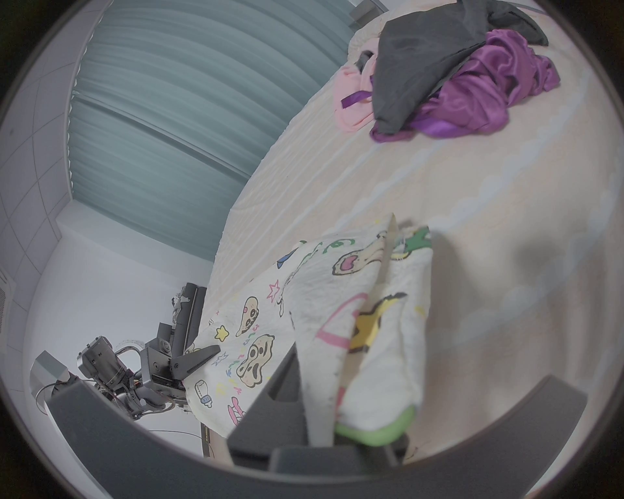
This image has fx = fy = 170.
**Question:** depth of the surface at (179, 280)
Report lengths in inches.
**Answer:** approximately 77.1 inches

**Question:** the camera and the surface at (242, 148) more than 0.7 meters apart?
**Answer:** yes

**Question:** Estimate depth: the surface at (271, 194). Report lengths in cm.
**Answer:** approximately 51.0 centimeters

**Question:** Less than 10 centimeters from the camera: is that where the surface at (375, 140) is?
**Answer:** no

